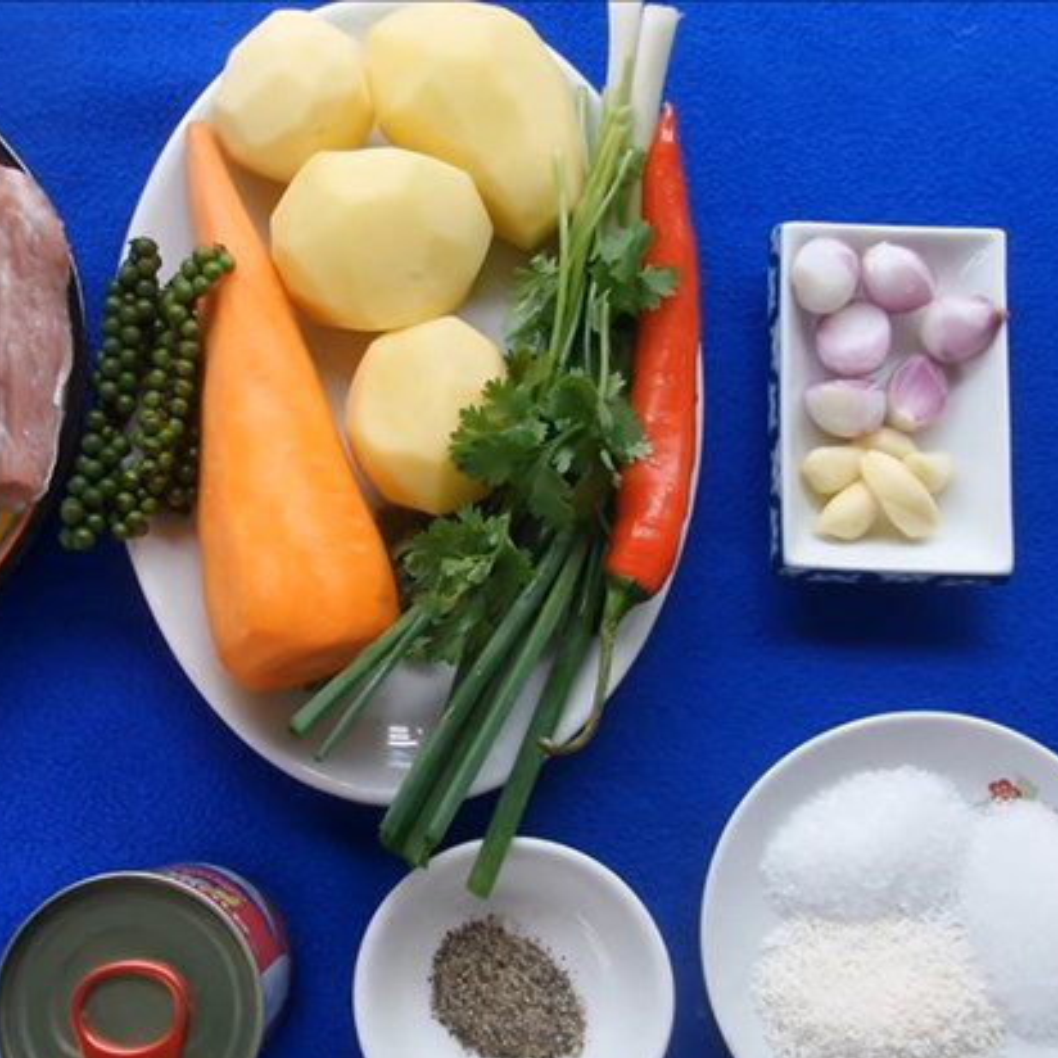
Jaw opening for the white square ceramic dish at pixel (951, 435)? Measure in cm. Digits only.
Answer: 6.8
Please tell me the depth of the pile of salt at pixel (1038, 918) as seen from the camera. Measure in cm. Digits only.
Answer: 50.6
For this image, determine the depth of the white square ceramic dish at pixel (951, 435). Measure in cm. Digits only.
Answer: 53.4
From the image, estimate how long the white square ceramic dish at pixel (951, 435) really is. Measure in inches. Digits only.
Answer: 3.9
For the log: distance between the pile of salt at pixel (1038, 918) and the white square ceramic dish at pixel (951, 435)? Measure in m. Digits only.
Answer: 0.136
